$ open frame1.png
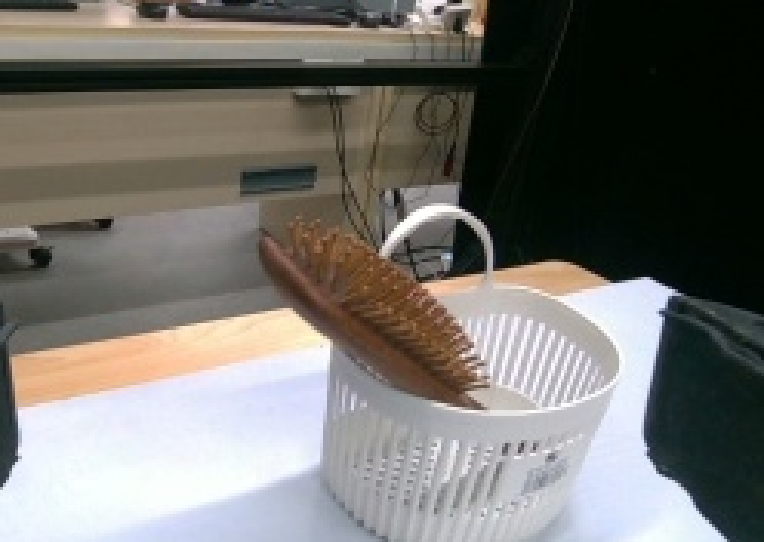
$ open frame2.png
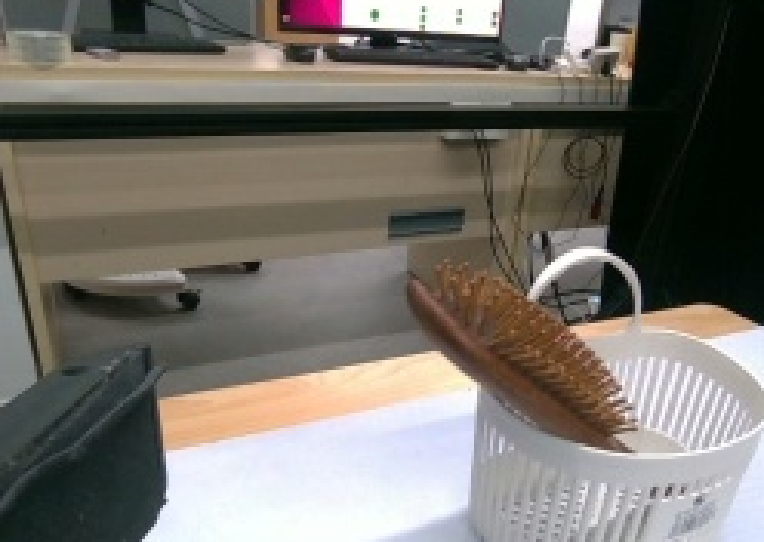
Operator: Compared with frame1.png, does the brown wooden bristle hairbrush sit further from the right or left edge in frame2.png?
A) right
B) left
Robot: B)
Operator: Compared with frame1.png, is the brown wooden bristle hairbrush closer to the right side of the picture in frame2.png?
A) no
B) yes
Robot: B)
